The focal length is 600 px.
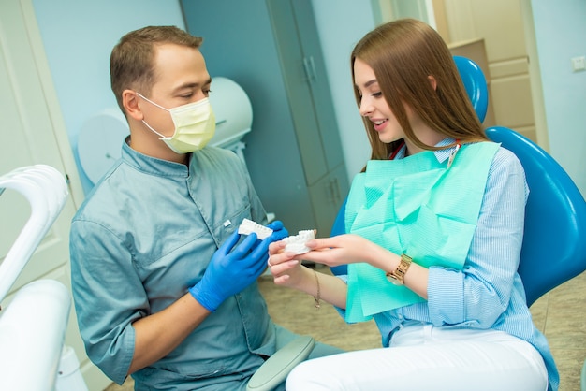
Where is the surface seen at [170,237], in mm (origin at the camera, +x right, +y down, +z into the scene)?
(-280, 95, 1379)

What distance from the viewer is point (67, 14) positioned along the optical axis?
9.91 feet

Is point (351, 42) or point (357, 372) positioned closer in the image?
point (357, 372)

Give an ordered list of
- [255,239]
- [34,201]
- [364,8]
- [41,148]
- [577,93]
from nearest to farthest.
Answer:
[34,201], [255,239], [41,148], [577,93], [364,8]

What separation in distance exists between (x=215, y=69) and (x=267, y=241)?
272 centimetres

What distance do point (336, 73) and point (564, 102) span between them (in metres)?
1.52

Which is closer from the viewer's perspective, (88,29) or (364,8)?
(88,29)

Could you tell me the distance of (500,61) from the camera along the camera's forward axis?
17.5 ft

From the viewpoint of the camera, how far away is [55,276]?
2.74 meters

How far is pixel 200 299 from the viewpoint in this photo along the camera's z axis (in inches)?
52.3

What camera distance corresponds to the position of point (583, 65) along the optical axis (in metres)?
3.45

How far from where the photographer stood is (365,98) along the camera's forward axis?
1.39 meters

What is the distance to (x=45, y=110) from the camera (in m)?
2.76

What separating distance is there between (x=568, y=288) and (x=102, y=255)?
2388 millimetres

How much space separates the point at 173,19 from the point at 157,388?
2.96m

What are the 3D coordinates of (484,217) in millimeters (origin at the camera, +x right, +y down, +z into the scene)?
(396, 46, 1246)

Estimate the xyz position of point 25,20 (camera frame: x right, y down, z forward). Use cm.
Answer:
(-120, -79, 270)

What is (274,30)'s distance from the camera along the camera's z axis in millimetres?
3660

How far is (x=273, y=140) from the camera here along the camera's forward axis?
3.84 m

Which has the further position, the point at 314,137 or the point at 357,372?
the point at 314,137

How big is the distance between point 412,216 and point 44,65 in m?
2.10

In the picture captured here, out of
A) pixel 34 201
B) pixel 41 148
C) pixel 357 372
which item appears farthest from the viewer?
pixel 41 148

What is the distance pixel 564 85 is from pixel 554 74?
0.09m
